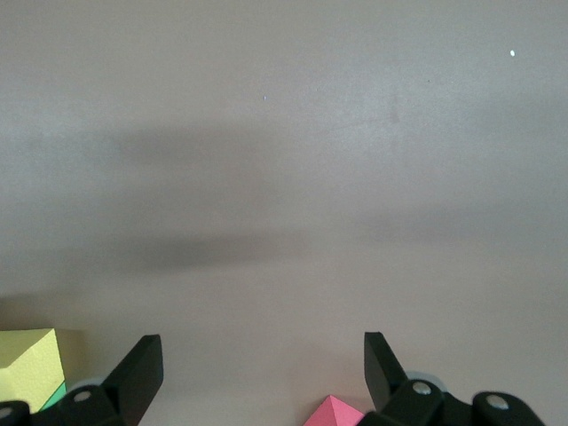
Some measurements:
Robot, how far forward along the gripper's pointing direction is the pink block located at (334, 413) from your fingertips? Around 16.6 cm to go.
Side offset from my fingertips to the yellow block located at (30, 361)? 21.6 cm to the left or so.
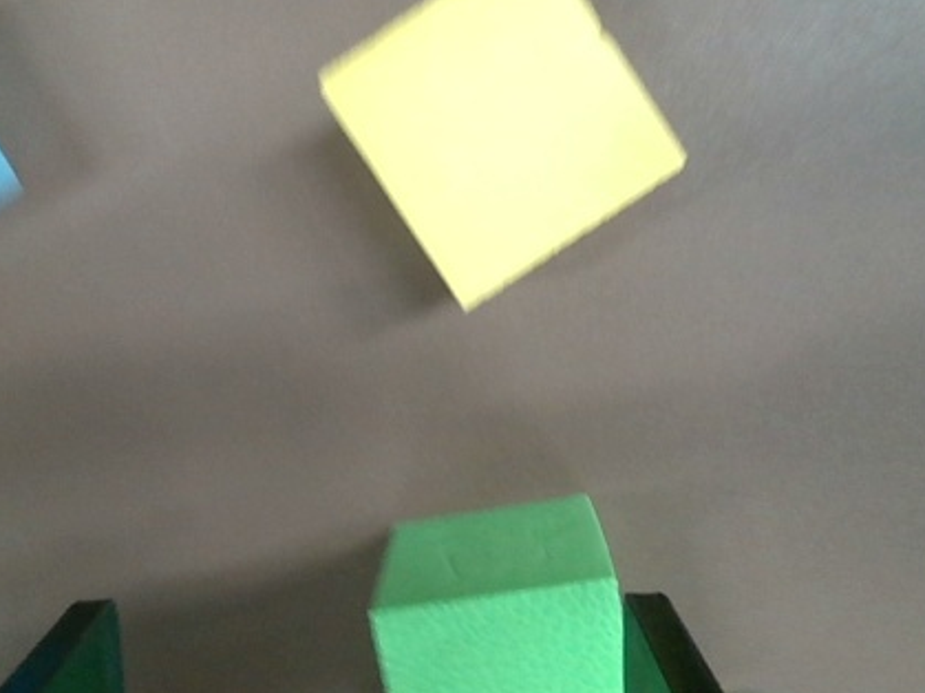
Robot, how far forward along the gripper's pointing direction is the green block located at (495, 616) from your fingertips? Around 3.4 cm to go.
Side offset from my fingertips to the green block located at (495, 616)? 2.7 cm to the right or so.
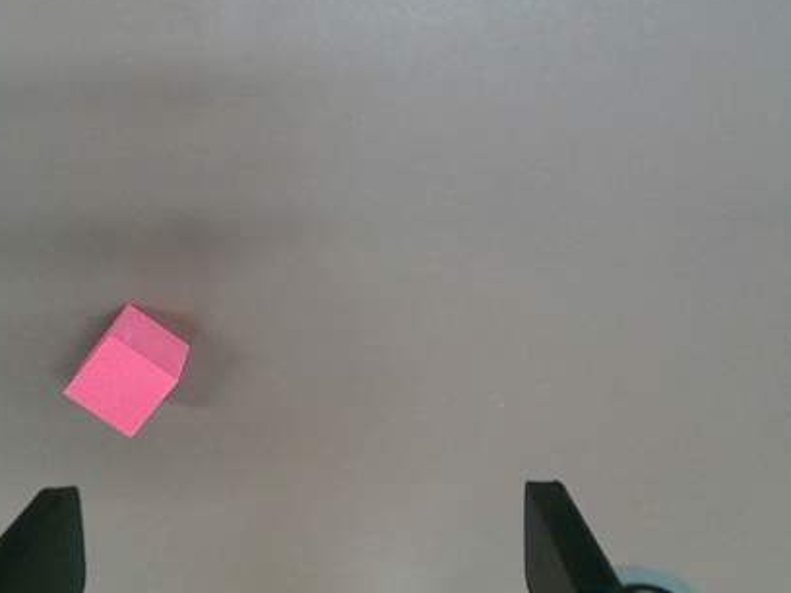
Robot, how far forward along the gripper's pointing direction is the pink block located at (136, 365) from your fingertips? Around 37.0 cm to go.
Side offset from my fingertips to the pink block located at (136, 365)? 14.2 cm to the left or so.
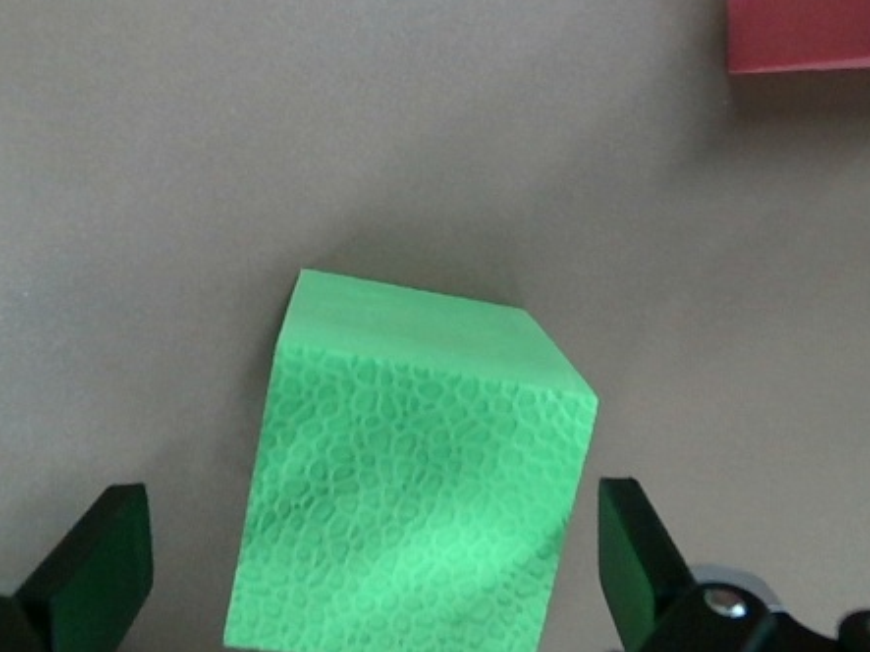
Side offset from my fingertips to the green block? 1.2 cm to the right or so.
